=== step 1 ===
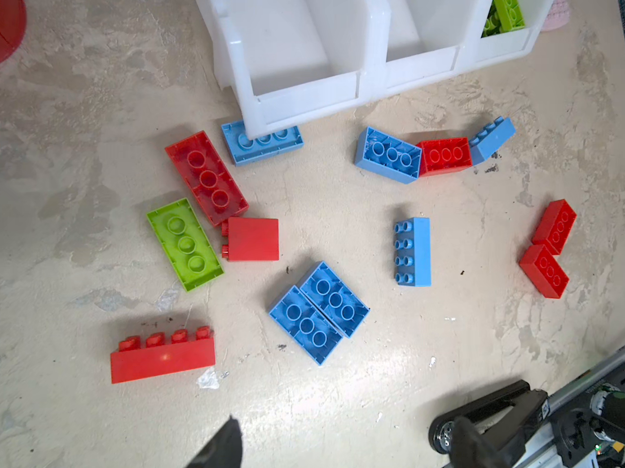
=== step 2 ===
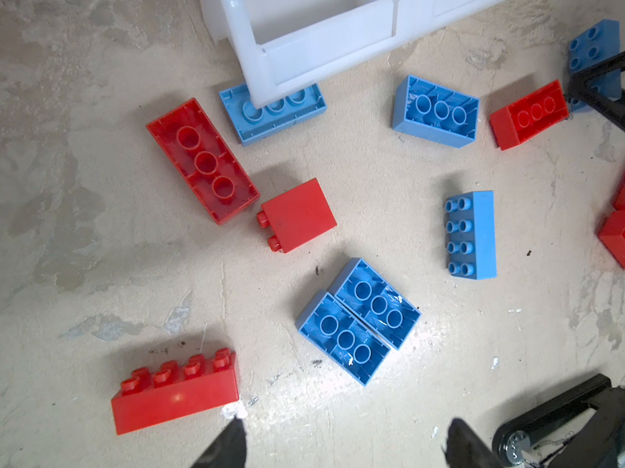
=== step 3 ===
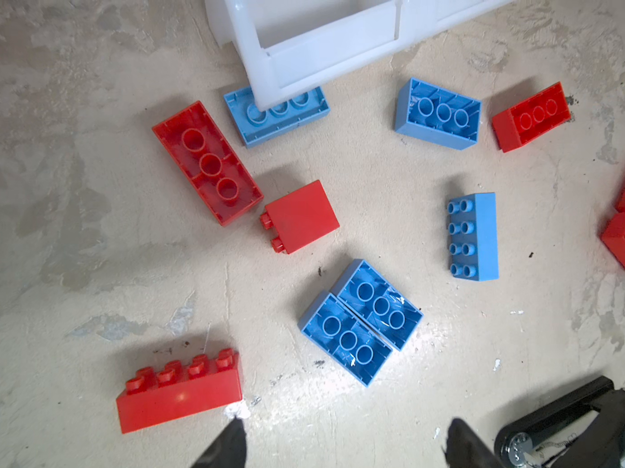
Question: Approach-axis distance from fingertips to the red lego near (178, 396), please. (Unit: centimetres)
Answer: Approximately 6.1 centimeters.

